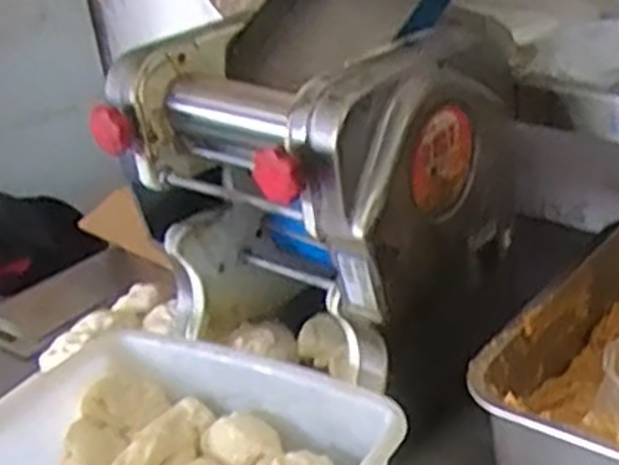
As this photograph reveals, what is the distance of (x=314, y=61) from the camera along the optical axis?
0.953m

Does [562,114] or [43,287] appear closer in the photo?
[562,114]

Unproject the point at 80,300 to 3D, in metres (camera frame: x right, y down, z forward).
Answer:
(-0.312, 0.094, 1.233)

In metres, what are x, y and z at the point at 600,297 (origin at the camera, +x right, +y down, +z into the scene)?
(0.292, 0.066, 0.857)

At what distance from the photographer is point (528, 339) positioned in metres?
0.739

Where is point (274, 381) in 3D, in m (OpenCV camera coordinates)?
(-0.032, 0.139, 0.820)

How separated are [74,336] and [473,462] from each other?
1.529 ft

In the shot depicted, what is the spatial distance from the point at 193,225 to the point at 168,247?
3.4 centimetres

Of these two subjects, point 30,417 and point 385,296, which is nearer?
point 385,296

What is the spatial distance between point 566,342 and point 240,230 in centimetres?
36.3

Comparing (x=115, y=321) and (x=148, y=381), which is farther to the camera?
(x=115, y=321)

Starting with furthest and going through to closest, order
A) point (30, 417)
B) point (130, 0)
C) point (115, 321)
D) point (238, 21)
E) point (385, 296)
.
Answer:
1. point (130, 0)
2. point (115, 321)
3. point (238, 21)
4. point (30, 417)
5. point (385, 296)

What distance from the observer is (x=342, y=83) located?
68.8 cm

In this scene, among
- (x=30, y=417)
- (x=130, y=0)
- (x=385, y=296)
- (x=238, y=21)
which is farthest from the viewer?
(x=130, y=0)

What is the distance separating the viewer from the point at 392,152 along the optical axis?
69.7 cm

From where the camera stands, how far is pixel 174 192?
903mm

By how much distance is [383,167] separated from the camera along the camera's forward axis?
69.3 cm

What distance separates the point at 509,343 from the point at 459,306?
11.8cm

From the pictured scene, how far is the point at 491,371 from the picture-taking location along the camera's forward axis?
2.267 ft

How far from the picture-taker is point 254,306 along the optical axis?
1.011 metres

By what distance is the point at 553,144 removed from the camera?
1161 mm

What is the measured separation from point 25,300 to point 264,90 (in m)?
0.500

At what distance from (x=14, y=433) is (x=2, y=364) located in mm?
268
